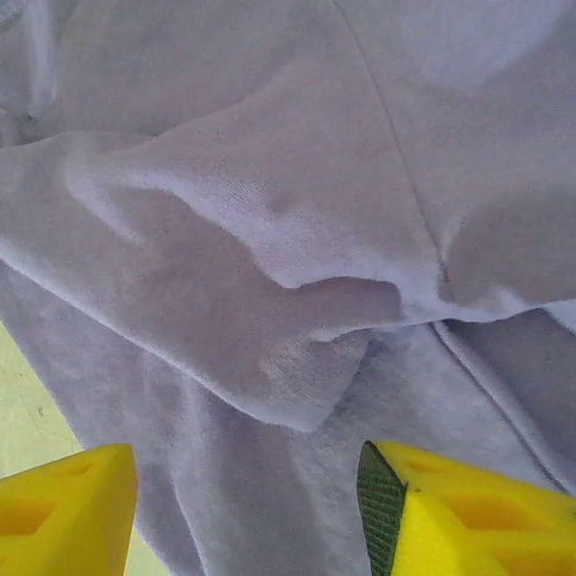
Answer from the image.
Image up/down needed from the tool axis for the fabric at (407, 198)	Up
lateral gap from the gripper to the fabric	Right: 4.1 centimeters
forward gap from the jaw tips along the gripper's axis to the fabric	5.1 centimeters
